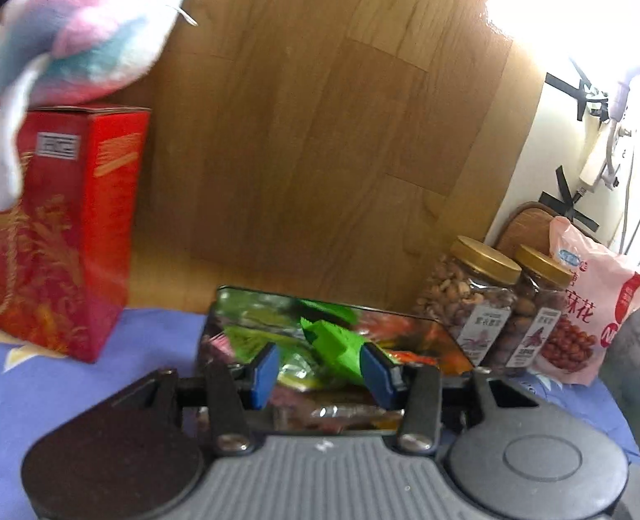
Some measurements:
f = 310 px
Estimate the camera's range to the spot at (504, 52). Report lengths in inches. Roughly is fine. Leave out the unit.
10
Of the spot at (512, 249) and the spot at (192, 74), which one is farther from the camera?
spot at (512, 249)
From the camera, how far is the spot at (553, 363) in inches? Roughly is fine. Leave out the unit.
14
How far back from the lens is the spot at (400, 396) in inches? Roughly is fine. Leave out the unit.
4
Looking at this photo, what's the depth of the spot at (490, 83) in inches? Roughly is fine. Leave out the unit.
10
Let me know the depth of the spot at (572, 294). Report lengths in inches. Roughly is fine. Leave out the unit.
13
